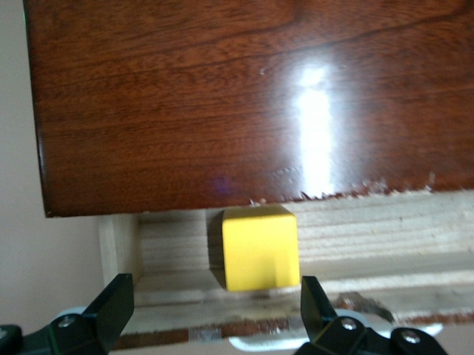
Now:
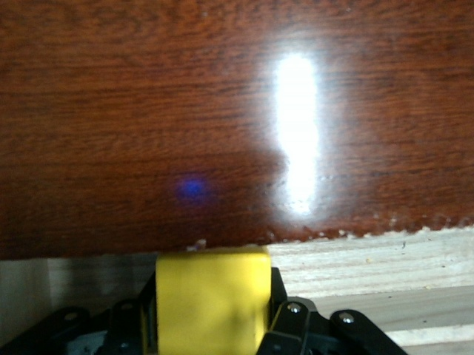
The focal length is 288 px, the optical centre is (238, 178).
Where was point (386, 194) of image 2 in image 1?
[370, 171]
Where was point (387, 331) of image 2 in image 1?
[386, 277]
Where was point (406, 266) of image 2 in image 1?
[404, 236]
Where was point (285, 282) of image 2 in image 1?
[310, 247]
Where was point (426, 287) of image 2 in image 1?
[420, 252]
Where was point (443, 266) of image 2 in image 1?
[433, 236]
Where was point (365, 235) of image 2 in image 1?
[359, 197]
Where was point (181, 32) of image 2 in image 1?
[249, 83]
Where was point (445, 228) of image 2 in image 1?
[408, 191]
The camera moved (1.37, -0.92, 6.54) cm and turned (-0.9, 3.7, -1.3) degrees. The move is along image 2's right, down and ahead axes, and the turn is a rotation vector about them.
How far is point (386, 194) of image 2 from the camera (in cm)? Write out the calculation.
In image 1: (370, 171)
Lens distortion: small
With the camera's turn undone = (370, 171) rotated by (0.9, -3.7, 1.3) degrees = (348, 169)
Shift in x = 348 − 386 = -38 px
Pixels from centre = 348 − 238 = 110 px
Depth = (focal length × move right − pixels from centre × move ahead) / shift = (288 × 1.37 − 110 × 6.54) / (-38) = (394.56 − 719.4) / (-38) = -324.84 / (-38) = 8.5 cm
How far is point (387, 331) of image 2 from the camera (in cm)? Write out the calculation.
In image 1: (386, 277)
Lens distortion: small
With the camera's turn undone = (386, 277) rotated by (0.9, -3.7, 1.3) degrees = (360, 272)
Shift in y = 272 − 331 = -59 px
Pixels from centre = 272 − 178 = 94 px
Depth = (focal length × move down − pixels from centre × move ahead) / shift = (288 × (-0.92) − 94 × 6.54) / (-59) = (-264.96 − 614.76) / (-59) = -879.72 / (-59) = 14.9 cm
